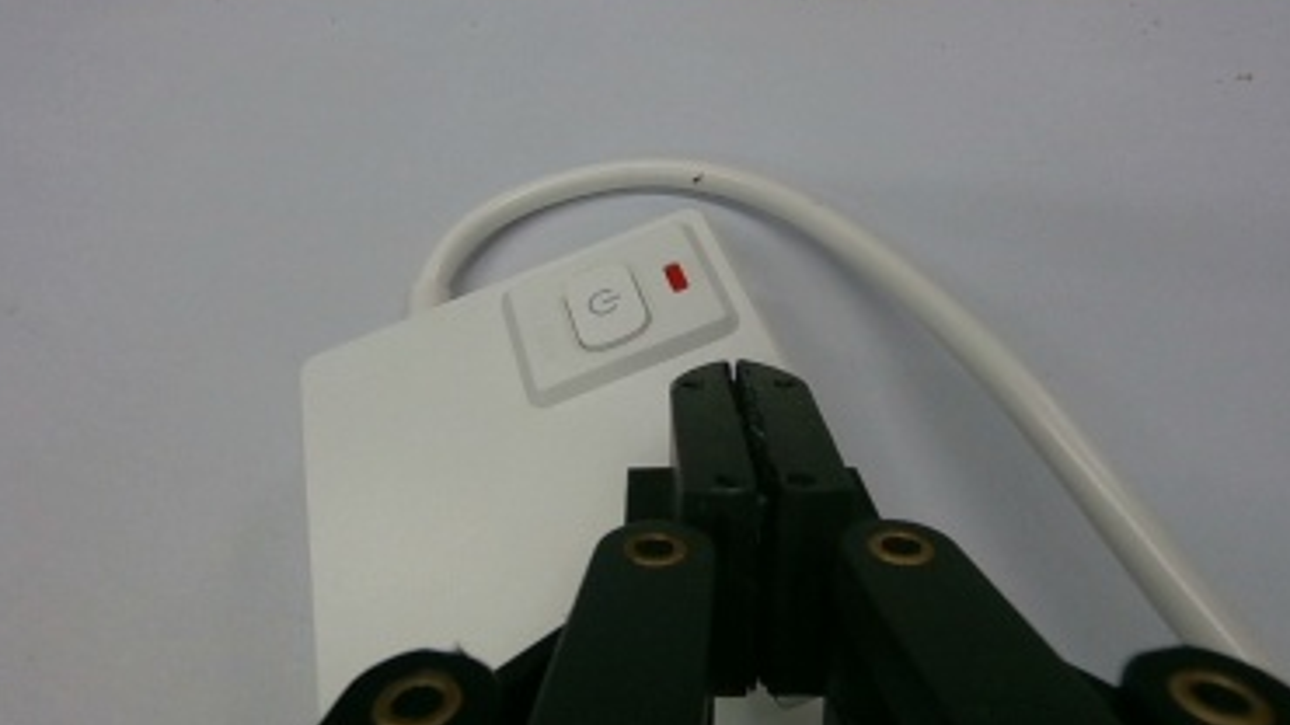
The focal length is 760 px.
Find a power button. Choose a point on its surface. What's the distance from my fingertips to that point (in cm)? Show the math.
Where the fingertips would meet: pixel (728, 420), depth ≈ 11.2 cm
Power button: pixel (604, 301), depth ≈ 13.6 cm
Ahead = object depth - fingertip depth = 13.6 - 11.2 = 2.4 cm
Right of the fingertips ≈ -2.0 cm
Down from the fingertips ≈ -2.0 cm
Straight-line distance = √(ahead² + right² + down²) = √(2.4² + (-2.0)² + (-2.0)²) = 3.7 cm
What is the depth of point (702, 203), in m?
0.18
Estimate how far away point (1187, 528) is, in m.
0.12
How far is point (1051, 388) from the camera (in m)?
0.14
